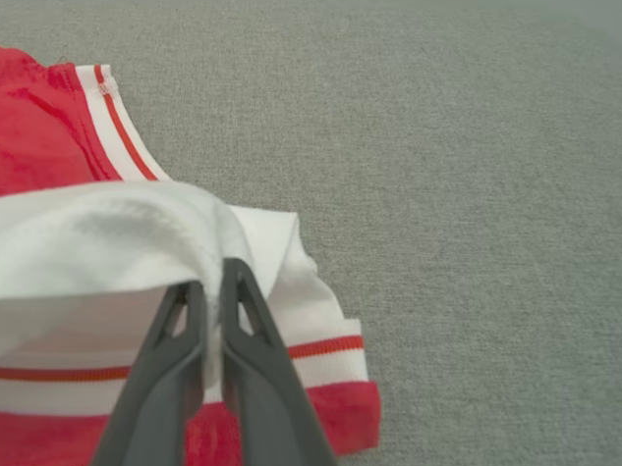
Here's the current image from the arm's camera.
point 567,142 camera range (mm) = 260
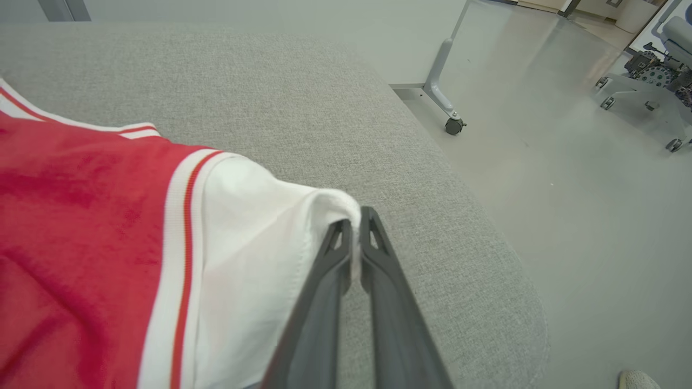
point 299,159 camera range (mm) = 192
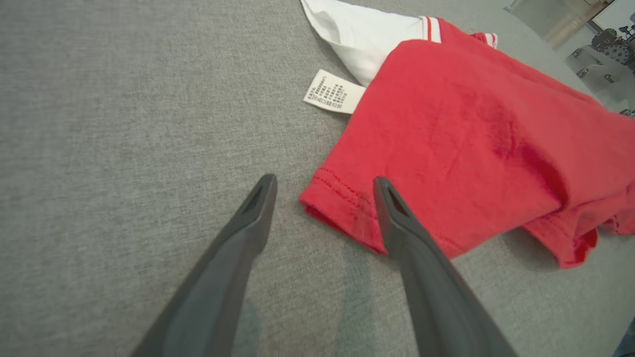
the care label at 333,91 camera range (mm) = 142
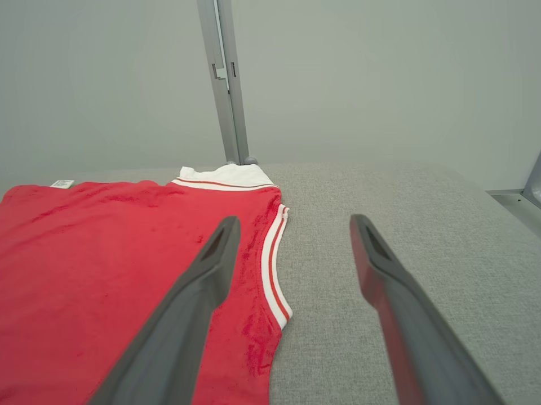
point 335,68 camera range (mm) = 681
